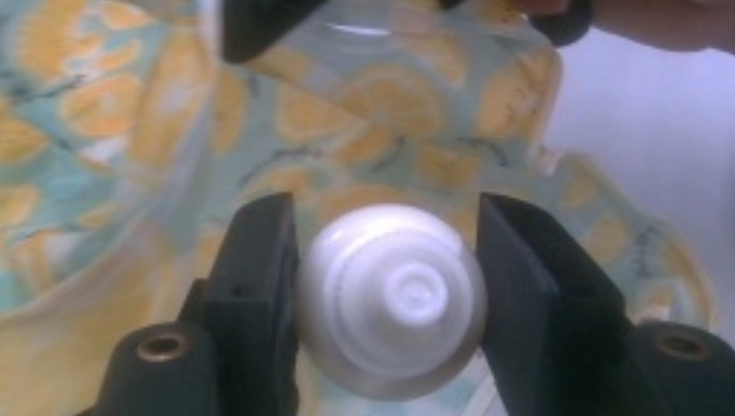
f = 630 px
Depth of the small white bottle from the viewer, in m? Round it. 0.09
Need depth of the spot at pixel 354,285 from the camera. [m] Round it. 0.09
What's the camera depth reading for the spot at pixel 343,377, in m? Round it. 0.09
